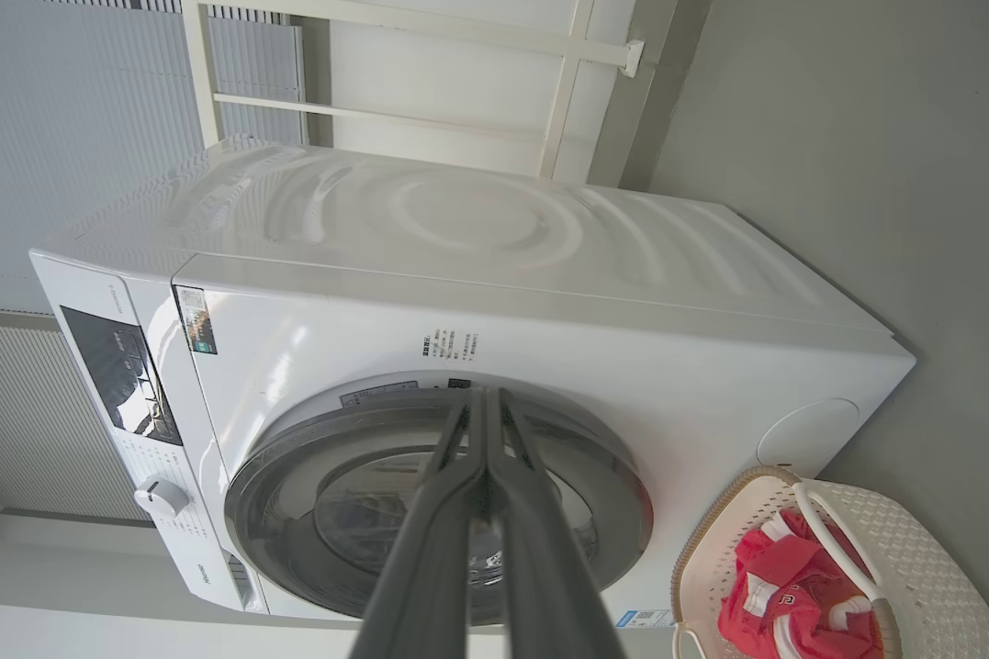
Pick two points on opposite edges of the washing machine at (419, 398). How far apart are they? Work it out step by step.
Actual span ≈ 77.7 cm
Endpoints: (71, 349), (832, 456)
Span in the image = √((832 - 71)² + (456 - 349)²) = 768 px
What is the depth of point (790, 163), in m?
0.636
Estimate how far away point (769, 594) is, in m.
0.438
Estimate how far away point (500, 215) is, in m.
0.571
